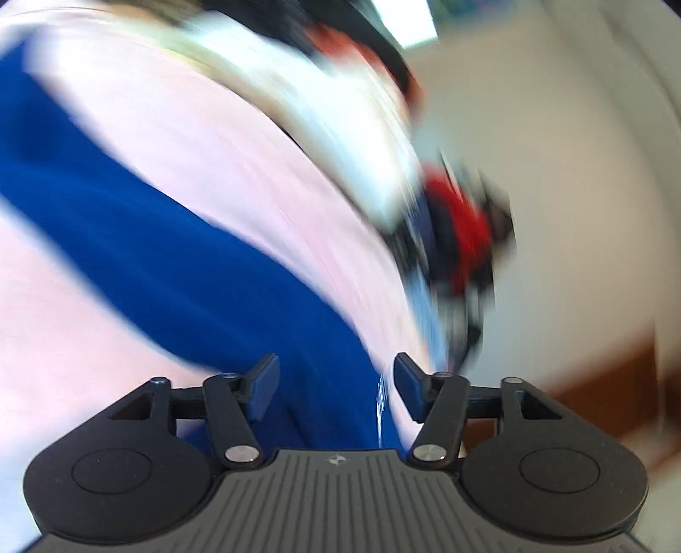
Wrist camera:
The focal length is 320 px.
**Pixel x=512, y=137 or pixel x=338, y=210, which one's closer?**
Pixel x=338, y=210.

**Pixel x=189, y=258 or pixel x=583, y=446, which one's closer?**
Pixel x=583, y=446.

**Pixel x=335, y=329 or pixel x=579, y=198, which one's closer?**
Pixel x=335, y=329.

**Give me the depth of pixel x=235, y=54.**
35.0 cm.

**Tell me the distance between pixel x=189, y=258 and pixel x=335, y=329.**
18.3 cm.

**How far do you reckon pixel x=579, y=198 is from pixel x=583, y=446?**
246.8 cm.

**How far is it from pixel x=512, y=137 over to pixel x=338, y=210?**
217.5 cm.

